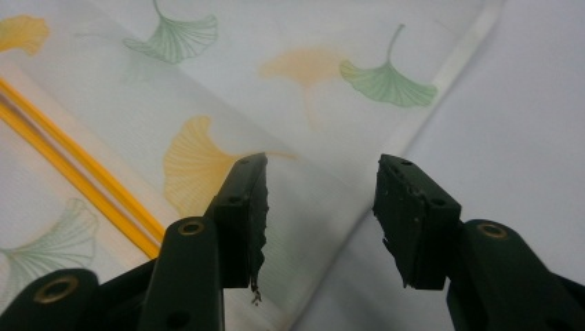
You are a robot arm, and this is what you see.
From where the picture was taken, the spot at 174,31 is about 18 centimetres away.
The straight-line distance between the spot at 404,203 and the spot at 193,174 is 10 centimetres.
From the lens, the spot at 305,208 is about 14 centimetres away.
Of the two, the spot at 66,15 and the spot at 404,203, the one nearest the camera is the spot at 404,203.
The straight-line distance between the spot at 305,208 and the spot at 255,197 is 6 centimetres.
In camera coordinates, the spot at 193,174 has a depth of 14 centimetres.
